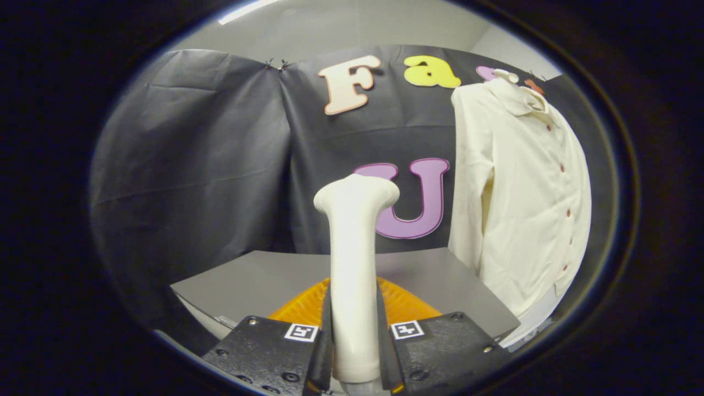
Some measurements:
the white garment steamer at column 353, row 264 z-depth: 120 millimeters
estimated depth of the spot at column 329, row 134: 597 millimeters
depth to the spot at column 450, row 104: 488 millimeters
